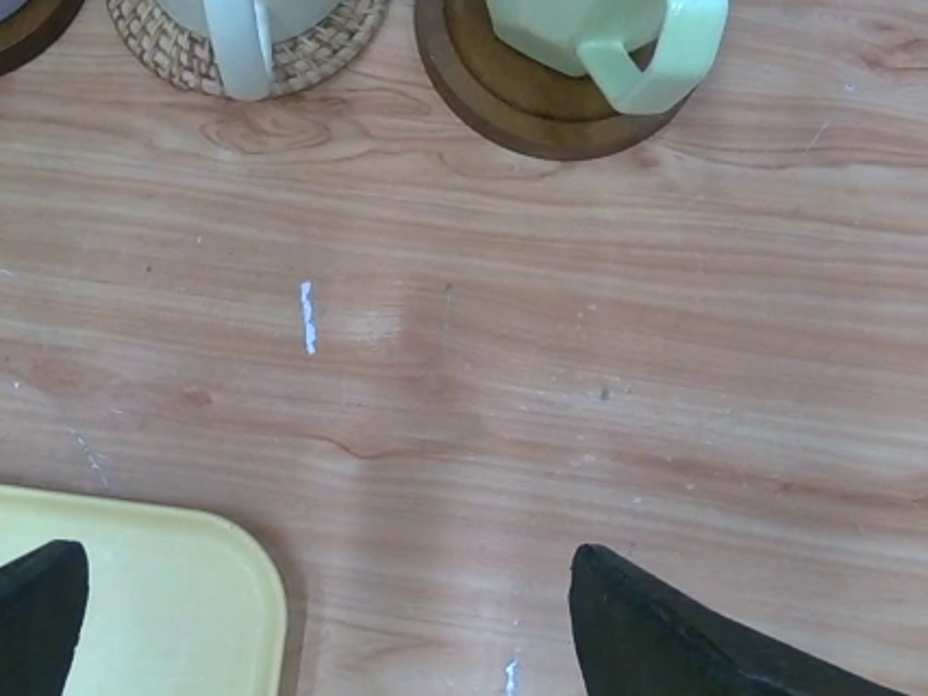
Compute the distance along the gripper's forward axis from the finger tips to the tan coaster at (335, 48). In inches, please. Digits only.

8.9

does the gripper need to shift right to line up with the dark brown coaster at (20, 38)
(Y/N)

N

